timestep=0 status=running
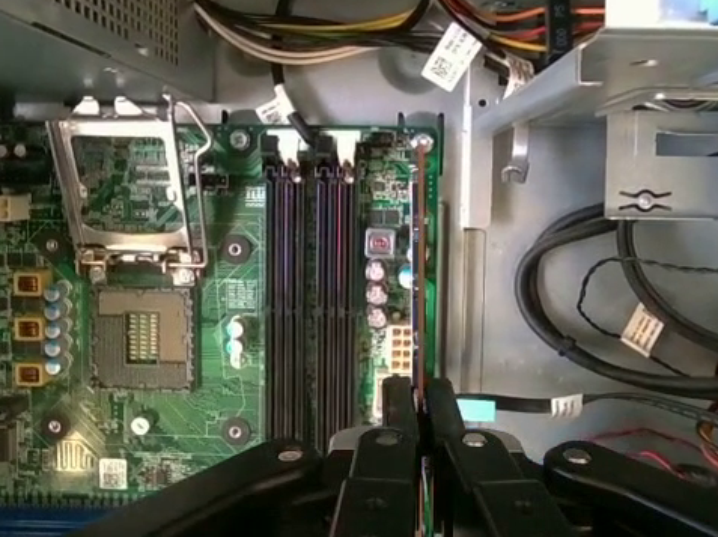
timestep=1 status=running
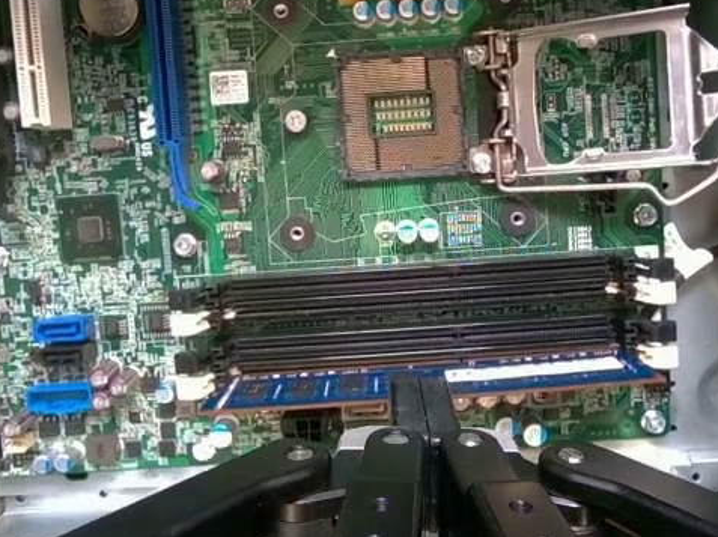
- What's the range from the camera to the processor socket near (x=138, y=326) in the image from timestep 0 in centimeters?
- Roughly 24.0 centimetres.
